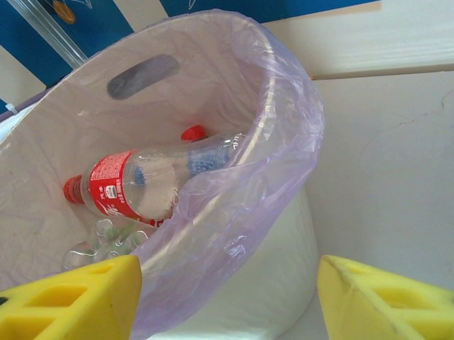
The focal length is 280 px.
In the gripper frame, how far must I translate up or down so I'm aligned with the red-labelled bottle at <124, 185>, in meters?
You'd move 0.038m down.
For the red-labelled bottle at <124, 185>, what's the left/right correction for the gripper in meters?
Probably 0.082m left.
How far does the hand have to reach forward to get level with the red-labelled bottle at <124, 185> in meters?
0.121m along the approach axis.
